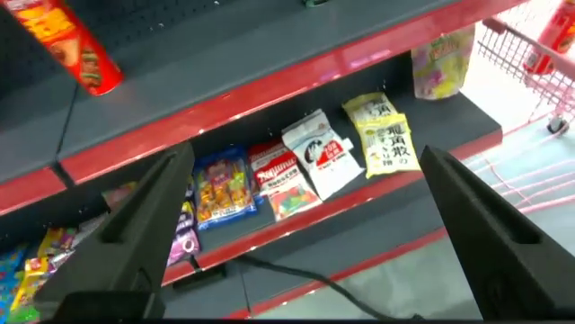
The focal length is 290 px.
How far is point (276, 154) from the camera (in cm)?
86.2
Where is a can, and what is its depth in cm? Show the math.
Location: (45, 16)
Endpoints: (49, 52), (80, 22)
Size in the image = √((80 - 49)² + (52 - 22)²) = 43 px
True size ≈ 6.7 cm
Distance from the camera = focal length · true size / size in the image = 290 · 6.7 / 43 = 45.2 cm
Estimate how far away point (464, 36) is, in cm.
78.7
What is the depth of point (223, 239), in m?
0.765
